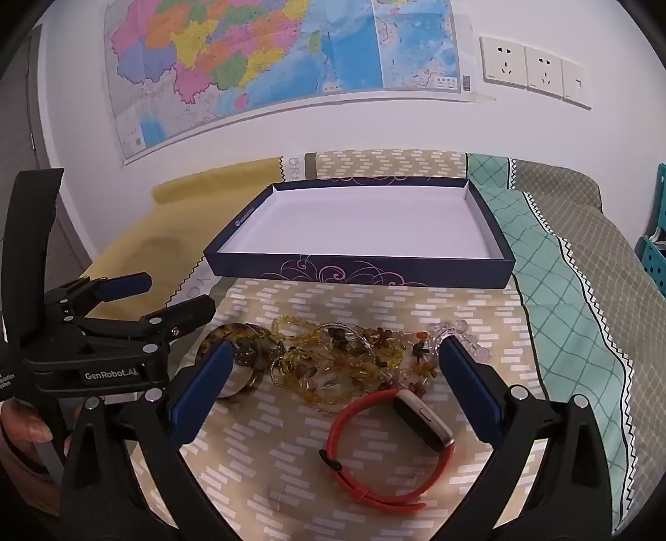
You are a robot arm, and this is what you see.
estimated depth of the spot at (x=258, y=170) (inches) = 18.8
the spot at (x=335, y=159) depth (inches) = 17.2
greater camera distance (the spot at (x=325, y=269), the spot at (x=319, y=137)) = spot at (x=319, y=137)
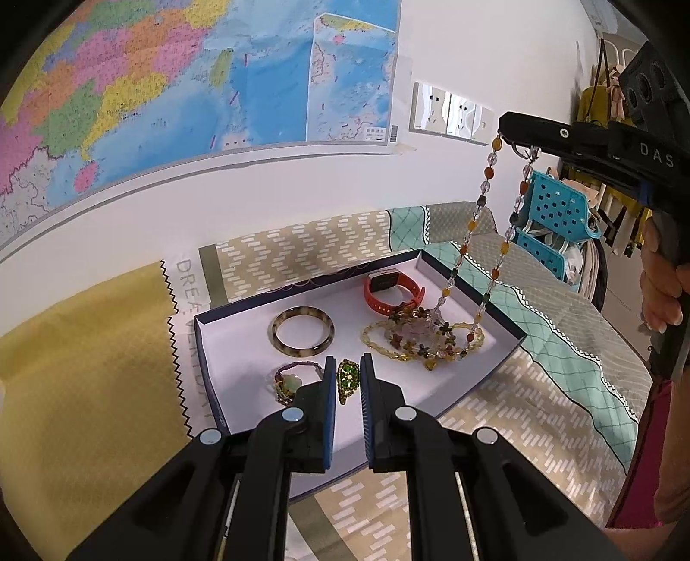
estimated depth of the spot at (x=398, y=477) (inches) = 6.4
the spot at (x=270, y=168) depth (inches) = 11.5
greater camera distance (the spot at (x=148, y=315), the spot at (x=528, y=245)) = spot at (x=528, y=245)
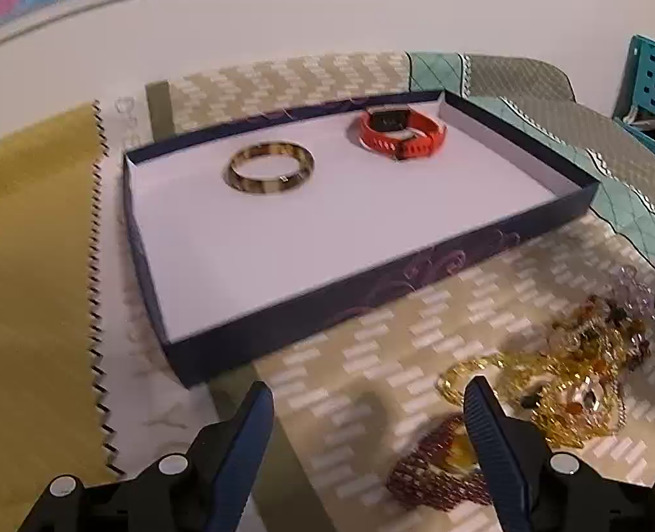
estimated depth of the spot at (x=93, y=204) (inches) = 10.2
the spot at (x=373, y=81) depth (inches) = 16.4
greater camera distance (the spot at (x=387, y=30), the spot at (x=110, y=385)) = spot at (x=387, y=30)
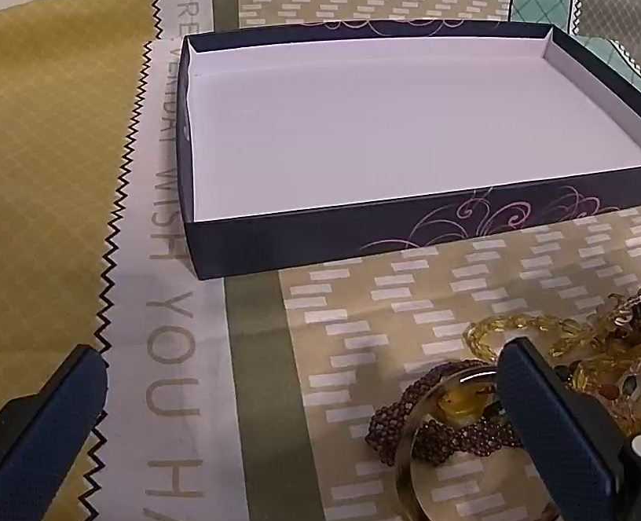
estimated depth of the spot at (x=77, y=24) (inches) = 13.4
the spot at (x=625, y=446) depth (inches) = 2.7
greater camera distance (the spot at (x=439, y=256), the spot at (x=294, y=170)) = spot at (x=294, y=170)
